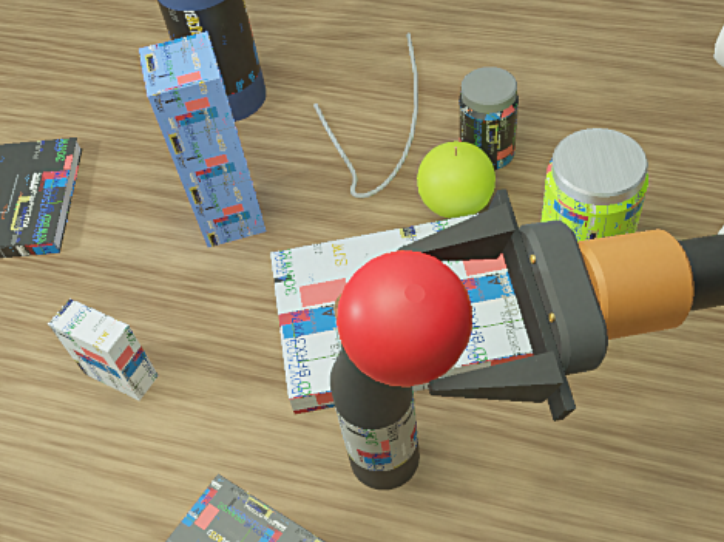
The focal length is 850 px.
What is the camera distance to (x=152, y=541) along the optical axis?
701 mm

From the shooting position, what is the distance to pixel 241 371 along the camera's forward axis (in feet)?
2.590

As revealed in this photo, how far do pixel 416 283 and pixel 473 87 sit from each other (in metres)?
0.472

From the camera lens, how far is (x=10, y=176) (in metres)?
0.945

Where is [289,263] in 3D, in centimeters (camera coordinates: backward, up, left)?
(-82.1, 0.7, 7.0)

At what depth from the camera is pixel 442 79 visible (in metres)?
0.999

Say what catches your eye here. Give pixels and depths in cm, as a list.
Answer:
- box (104,348): 71.3 cm
- bottle (375,425): 61.0 cm

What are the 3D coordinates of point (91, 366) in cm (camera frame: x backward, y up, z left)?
(-77.1, -8.6, 24.4)

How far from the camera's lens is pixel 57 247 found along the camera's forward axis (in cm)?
89.2

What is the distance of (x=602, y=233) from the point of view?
0.727 meters

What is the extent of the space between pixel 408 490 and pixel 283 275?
0.779 ft

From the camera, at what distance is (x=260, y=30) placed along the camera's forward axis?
108.6cm

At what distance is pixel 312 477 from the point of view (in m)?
0.720
